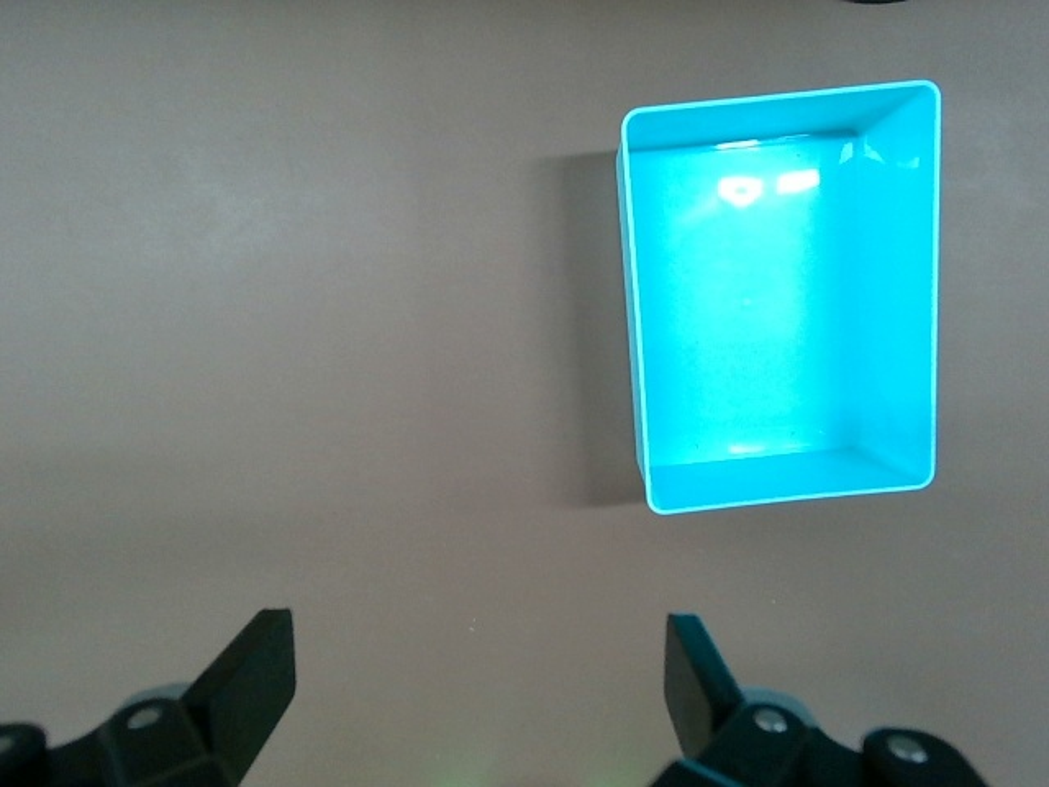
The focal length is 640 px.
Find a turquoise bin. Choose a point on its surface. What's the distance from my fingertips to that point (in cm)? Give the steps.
Where the fingertips would meet: pixel (486, 627), depth ~ 16.4 cm
Turquoise bin: pixel (781, 213), depth ~ 58.4 cm
Forward = object depth - fingertip depth = 58.4 - 16.4 = 42.0 cm
Right of the fingertips ~ 24.4 cm
Down from the fingertips ~ -22.8 cm
Straight-line distance = sqrt(forward**2 + right**2 + down**2) = sqrt(42.0**2 + 24.4**2 + (-22.8)**2) = 53.7 cm
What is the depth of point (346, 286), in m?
0.592
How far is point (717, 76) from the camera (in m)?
0.562
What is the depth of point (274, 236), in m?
0.584
